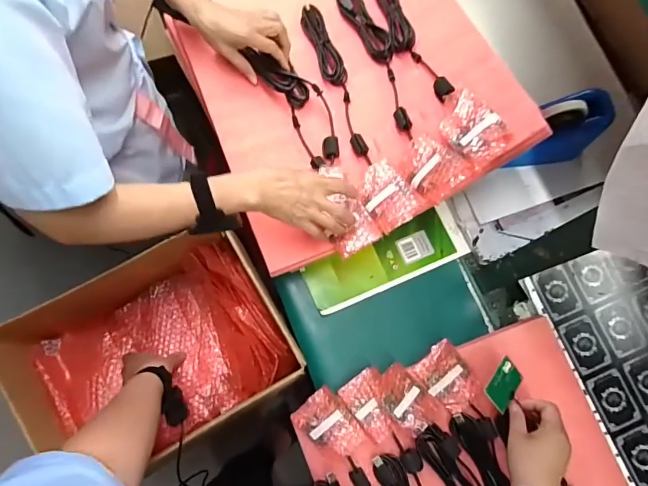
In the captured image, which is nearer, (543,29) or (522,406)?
(522,406)

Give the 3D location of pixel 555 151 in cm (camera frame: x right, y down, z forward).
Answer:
(39.3, -15.2, 71.8)

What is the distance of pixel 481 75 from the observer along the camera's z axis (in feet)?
2.01

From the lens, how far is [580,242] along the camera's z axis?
0.44m

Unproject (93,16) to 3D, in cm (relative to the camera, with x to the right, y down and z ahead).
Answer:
(-24.5, -23.8, 46.3)

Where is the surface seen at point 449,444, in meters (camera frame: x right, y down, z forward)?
(0.186, 0.300, 0.589)

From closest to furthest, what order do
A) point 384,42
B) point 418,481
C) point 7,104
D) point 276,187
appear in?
point 7,104 < point 276,187 < point 418,481 < point 384,42

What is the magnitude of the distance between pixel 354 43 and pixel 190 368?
2.044 ft

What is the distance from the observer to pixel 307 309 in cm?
68.3

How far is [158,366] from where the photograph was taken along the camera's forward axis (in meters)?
0.61

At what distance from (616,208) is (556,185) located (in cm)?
39.3

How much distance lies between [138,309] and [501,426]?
651 millimetres

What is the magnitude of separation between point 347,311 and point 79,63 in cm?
48.4

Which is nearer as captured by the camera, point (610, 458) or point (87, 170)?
point (87, 170)

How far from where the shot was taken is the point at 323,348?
668 mm

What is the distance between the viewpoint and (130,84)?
594 millimetres

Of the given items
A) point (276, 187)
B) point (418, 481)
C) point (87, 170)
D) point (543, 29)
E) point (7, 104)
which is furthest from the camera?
point (543, 29)

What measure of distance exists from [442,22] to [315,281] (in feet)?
1.49

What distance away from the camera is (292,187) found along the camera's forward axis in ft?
1.80

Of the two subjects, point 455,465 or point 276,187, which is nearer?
point 276,187

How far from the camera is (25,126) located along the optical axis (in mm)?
367

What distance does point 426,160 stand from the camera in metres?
0.61

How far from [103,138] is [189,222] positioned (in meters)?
0.17
